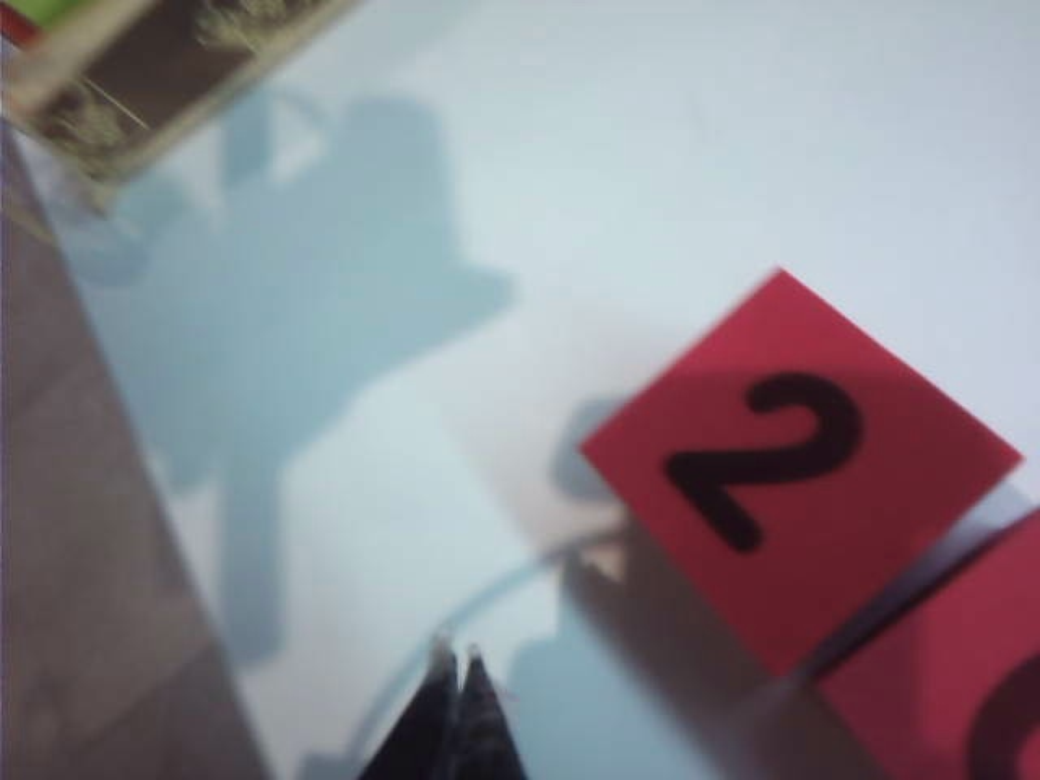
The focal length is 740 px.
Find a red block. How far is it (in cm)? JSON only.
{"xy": [792, 462], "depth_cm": 12.0}
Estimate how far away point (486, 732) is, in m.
0.08
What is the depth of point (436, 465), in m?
0.20
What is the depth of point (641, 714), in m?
0.16
